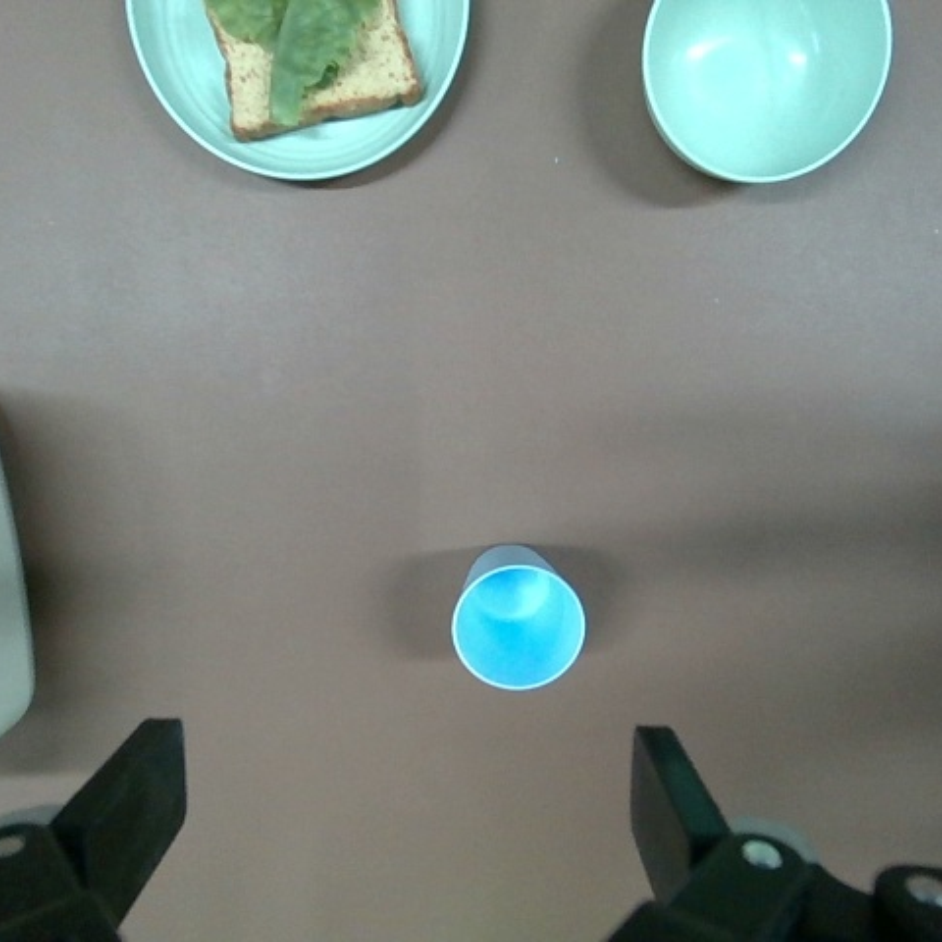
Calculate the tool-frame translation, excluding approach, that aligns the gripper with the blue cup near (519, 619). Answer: You'd move 52 millimetres right and 64 millimetres down.
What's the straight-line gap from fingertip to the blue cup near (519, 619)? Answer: Close to 361 millimetres.
